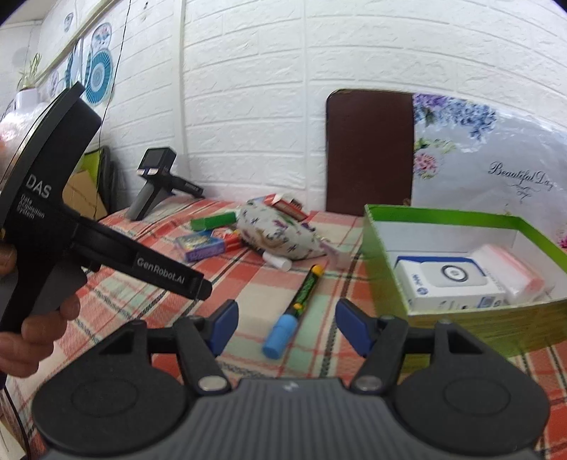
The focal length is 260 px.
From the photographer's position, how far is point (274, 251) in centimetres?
31.5

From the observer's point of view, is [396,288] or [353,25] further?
[353,25]

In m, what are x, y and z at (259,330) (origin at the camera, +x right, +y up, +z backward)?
(-0.028, -0.081, -0.237)

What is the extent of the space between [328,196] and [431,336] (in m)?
0.47

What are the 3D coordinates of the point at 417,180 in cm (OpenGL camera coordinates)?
(23.7, 11.8, -44.2)

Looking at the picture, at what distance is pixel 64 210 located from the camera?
9.5 centimetres

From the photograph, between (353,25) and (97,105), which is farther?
(97,105)

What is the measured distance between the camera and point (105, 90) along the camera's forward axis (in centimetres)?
64.5

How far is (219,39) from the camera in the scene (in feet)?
1.54

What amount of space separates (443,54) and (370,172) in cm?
29.6

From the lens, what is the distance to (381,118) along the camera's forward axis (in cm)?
42.6

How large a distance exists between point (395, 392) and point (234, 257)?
13.19 inches

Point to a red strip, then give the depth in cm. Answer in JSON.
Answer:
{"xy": [514, 274], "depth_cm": 23.2}

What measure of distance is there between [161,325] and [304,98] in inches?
18.68

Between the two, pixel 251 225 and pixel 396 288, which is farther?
pixel 251 225

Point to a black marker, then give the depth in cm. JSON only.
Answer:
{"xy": [299, 301], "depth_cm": 25.3}

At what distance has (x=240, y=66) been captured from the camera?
48.7 cm

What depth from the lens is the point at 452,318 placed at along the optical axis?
15.0 centimetres

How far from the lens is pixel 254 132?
545 mm
